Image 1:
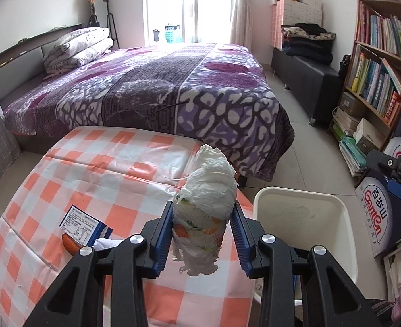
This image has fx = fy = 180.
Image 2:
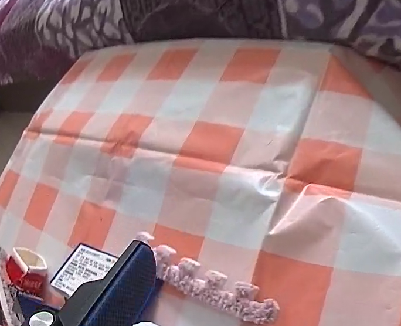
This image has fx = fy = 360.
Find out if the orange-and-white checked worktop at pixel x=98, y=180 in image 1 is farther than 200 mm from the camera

yes

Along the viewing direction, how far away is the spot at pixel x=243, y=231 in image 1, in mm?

approx. 84 mm

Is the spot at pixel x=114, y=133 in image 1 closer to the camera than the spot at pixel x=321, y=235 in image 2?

no

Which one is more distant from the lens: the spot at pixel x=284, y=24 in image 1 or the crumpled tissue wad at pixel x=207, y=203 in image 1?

the spot at pixel x=284, y=24 in image 1

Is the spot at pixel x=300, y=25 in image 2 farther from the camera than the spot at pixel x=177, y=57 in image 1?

no

